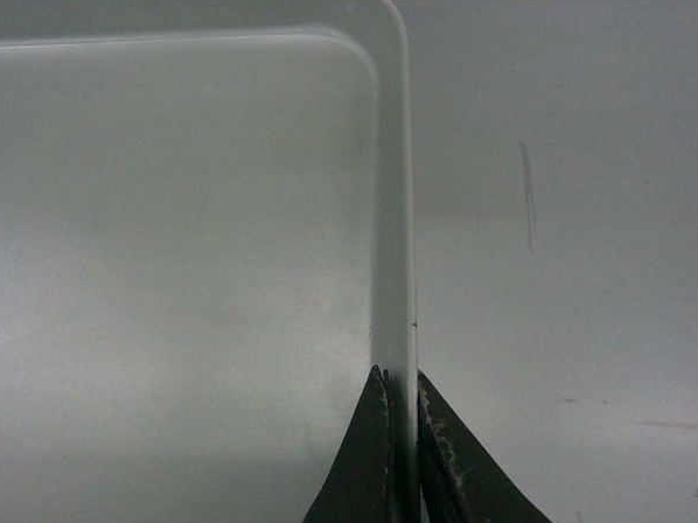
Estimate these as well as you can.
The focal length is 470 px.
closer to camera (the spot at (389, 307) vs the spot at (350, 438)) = spot at (350, 438)
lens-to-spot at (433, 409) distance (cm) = 8.2
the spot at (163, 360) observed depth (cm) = 10.9
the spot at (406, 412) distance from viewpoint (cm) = 8.7
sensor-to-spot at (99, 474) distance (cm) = 10.1
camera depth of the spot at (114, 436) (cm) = 10.3
